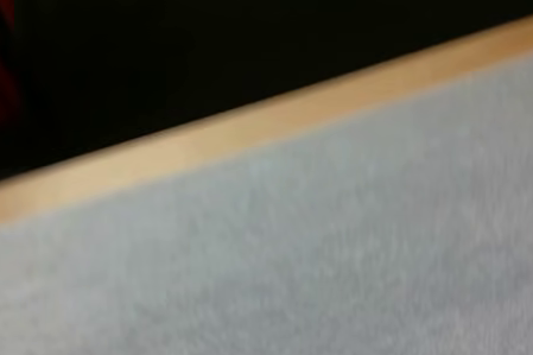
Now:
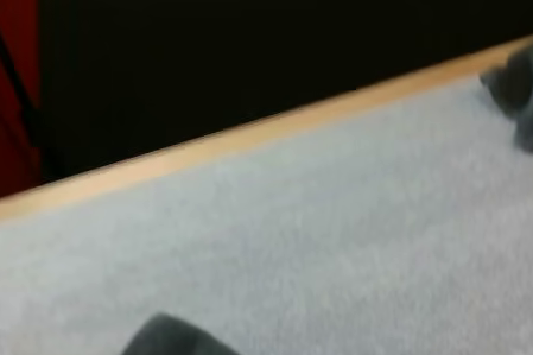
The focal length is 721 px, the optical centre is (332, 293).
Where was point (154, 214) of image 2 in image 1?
[176, 231]
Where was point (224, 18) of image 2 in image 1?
out of view
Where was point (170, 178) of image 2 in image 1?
[191, 176]
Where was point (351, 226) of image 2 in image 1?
[424, 274]
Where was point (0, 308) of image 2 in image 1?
out of view
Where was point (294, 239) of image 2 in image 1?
[354, 288]
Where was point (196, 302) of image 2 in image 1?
out of view
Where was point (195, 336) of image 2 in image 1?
out of view
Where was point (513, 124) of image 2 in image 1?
out of view
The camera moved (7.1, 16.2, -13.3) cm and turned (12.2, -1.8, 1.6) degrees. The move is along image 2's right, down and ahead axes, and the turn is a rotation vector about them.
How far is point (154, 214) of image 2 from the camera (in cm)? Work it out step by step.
Match in image 1: (176, 231)
Lens distortion: small
With the camera's turn undone = (176, 231) rotated by (-12.2, 1.8, -1.6) degrees = (199, 389)
Shift in y = 389 − 214 = 175 px
Pixels from centre = 389 − 293 = 96 px
Depth = (focal length × move down − pixels from centre × move ahead) / shift = (721 × 16.2 − 96 × (-13.3)) / 175 = (11680.2 − (-1276.8)) / 175 = 12957 / 175 = 74.0 cm
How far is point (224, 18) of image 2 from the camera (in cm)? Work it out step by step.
Match in image 1: out of view, so can't triangulate
Depth by eye ≈ 107.8 cm
